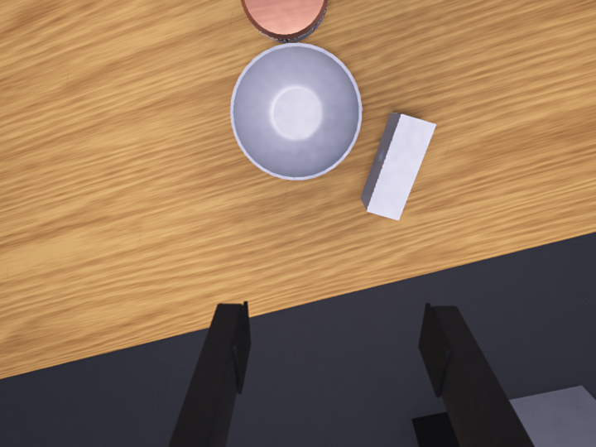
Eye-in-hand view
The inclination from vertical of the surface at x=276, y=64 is 39 degrees.
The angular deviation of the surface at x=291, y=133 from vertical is 90 degrees.
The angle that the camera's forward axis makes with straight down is 19 degrees.
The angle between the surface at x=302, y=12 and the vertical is 90 degrees.
